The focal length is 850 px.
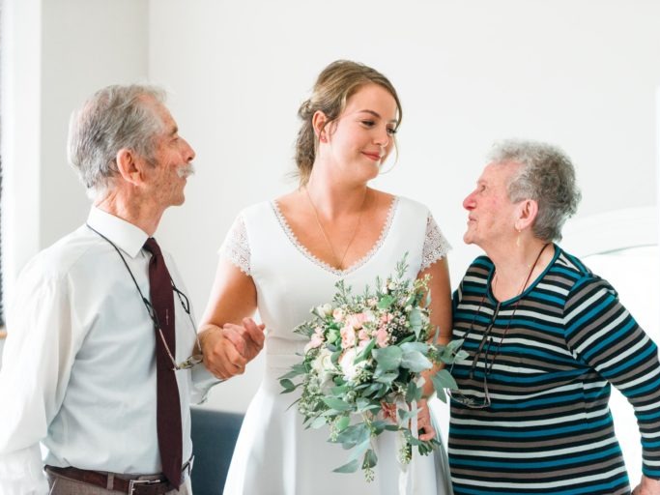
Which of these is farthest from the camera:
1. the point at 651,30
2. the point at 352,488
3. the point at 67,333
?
the point at 651,30

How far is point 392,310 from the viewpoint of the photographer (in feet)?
6.84

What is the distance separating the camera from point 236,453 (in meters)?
2.54

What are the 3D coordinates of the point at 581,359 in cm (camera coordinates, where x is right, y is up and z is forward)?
(69, -31, 235)

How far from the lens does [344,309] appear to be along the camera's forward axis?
7.01ft

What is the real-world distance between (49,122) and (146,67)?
871 mm

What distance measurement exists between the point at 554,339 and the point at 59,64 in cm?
287

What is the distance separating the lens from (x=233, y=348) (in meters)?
2.22

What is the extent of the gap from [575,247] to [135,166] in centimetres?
231

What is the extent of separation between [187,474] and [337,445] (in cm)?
47

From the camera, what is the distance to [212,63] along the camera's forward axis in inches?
182

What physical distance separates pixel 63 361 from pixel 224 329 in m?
0.51

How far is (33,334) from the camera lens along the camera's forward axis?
185cm

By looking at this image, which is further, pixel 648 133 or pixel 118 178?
pixel 648 133

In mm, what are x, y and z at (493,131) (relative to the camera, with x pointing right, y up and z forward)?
(750, 530, 3905)

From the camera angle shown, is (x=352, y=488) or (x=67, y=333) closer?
(x=67, y=333)

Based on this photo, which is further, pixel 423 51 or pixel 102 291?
pixel 423 51

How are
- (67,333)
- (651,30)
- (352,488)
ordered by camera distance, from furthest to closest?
(651,30)
(352,488)
(67,333)

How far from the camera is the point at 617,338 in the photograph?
7.56 feet

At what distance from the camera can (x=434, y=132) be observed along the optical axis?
13.3 feet

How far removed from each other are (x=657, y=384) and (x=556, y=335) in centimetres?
31

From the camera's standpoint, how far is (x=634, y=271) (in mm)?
3962

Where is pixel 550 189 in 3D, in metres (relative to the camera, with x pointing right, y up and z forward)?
(0.64, 0.17, 2.47)
